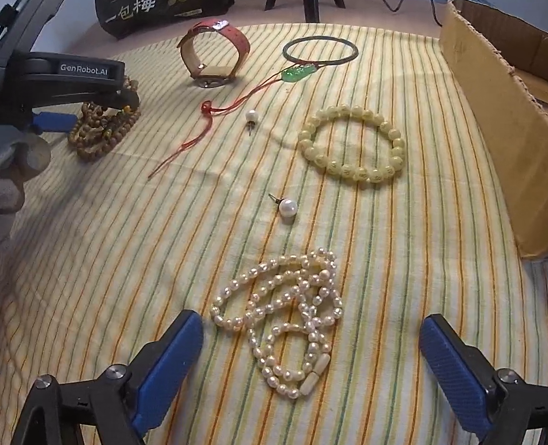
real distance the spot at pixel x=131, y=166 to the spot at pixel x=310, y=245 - 13.0 cm.
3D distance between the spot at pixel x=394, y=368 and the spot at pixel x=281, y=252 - 7.0 cm.
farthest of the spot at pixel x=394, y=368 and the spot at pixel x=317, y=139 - The spot at pixel x=317, y=139.
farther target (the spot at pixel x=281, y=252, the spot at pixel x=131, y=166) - The spot at pixel x=131, y=166.
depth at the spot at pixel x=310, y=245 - 12.9 cm.
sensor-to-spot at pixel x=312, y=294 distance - 11.7 cm.
